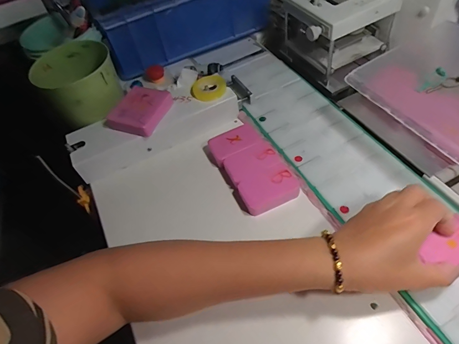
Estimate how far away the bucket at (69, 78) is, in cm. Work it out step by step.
Edge pixels: (44, 53), (105, 116)
Real size ~ 13.6 cm
Size in the image = sqrt((105 - 44)**2 + (116 - 53)**2) = 88 px
Focal length ~ 330 px
Depth = focal length * real size / size in the image = 330 * 13.6 / 88 = 51.0 cm
